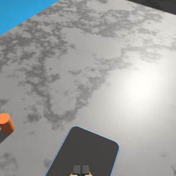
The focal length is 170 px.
**Question:** Given the cap located at 5,123 and point 169,140, return the one farther from the camera. Tell me briefly.
**Answer:** The more distant is point 169,140.

**Question:** Compare point 54,130 with point 161,77: which one is closer to the camera? Tell me briefly.
**Answer:** Point 54,130, by the look of it.

**Question:** Let me know how far beyond point 137,87 point 127,42 sits along the viewing direction. Measure in inches. Tell me briefly.
**Answer:** Estimated 4.0 inches.

**Question:** I'd like to know the distance between point 169,140 and the cap located at 5,123. Measure in inches. Tell me briefly.
**Answer:** approx 9.2 inches

**Question:** What distance separates point 137,66 from the camera? Measure in inches. Tell me briefly.
**Answer:** Around 14.4 inches.

